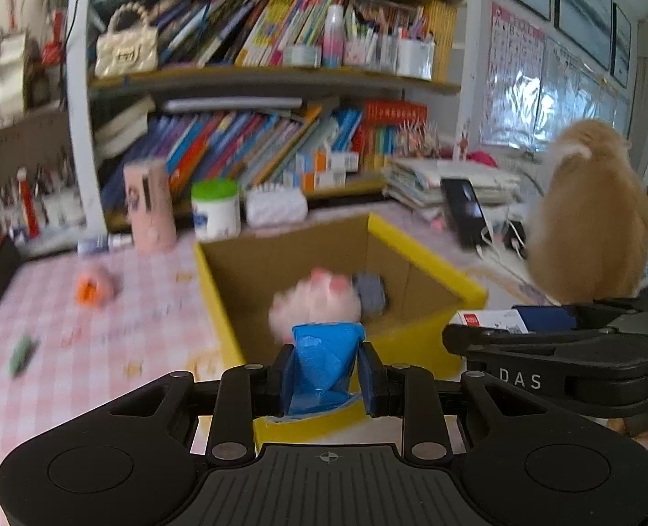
> Depth reading at the point at column 144, row 269? Use inches. Return JSON.
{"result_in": 20.9}
> Which would the camera see as farther away: the point at column 114, row 20 or the point at column 115, row 184? Return JSON.
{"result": "point at column 115, row 184"}
> How far is the point at column 429, row 296 from me, looking through this camera? Use inches. Return JSON.
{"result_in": 15.0}
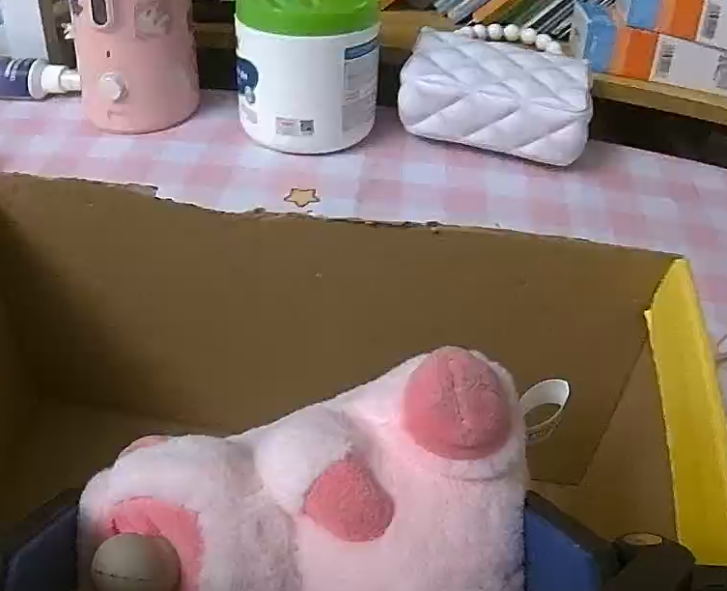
> Depth reading at the point at column 427, row 496? Use inches. Return JSON.
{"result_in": 4.6}
> Which would the camera see as farther away: the point at column 592, row 208 or the point at column 648, row 447? Return JSON.
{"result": "point at column 592, row 208"}
> How far is the point at column 352, row 582 from me, looking through this camera? Use inches. Return JSON.
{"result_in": 4.2}
